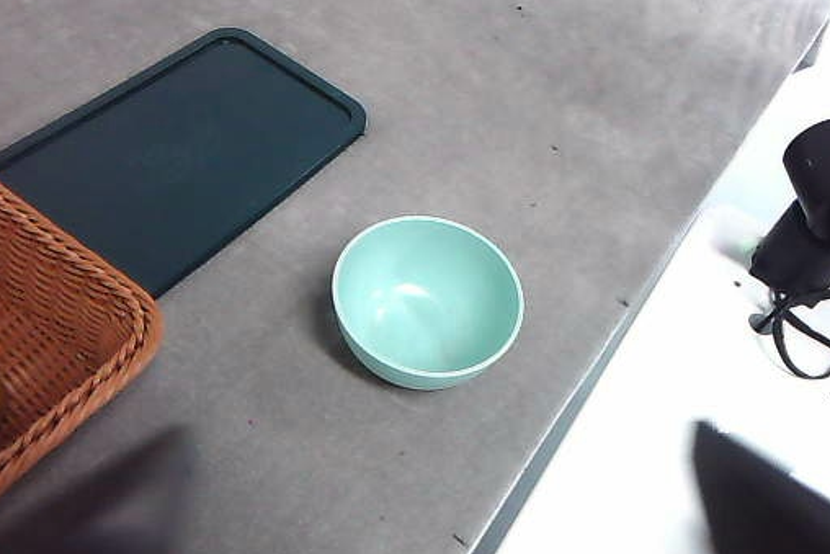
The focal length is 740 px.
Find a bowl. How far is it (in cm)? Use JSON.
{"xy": [427, 298], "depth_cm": 51.7}
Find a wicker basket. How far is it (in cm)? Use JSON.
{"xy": [64, 330], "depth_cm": 44.1}
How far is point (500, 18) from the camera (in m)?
0.752
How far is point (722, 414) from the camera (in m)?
0.514
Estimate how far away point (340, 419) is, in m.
0.459
